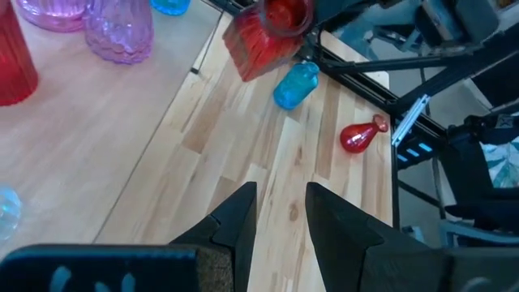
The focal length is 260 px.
If your eyes travel up the frame, which of the ribbed red vase at pixel (19, 76) or the pink vase at pixel (117, 19) is the final one they meet? the pink vase
If the robot clears objects from left to right in the image, which does it pick first, the pink vase at pixel (117, 19) or the blue vase at pixel (300, 82)? the pink vase
Which of the pink vase at pixel (117, 19) or the blue vase at pixel (300, 82) would a ball rolled straight from the camera at constant speed hit first, if aimed at each in turn? the pink vase
To make the pink vase at pixel (117, 19) as far from the camera as the blue vase at pixel (300, 82), which way would the pink vase at pixel (117, 19) need to move, away from the camera or toward the camera? away from the camera
Turn the picture a full 360 degrees. Is the ribbed red vase at pixel (19, 76) now to the right or left of the pink vase at pixel (117, 19)? left
Sweeping the blue vase at pixel (300, 82) farther from the ribbed red vase at pixel (19, 76): fingers go on which side of the blue vase at pixel (300, 82), left or right, in the camera view? left
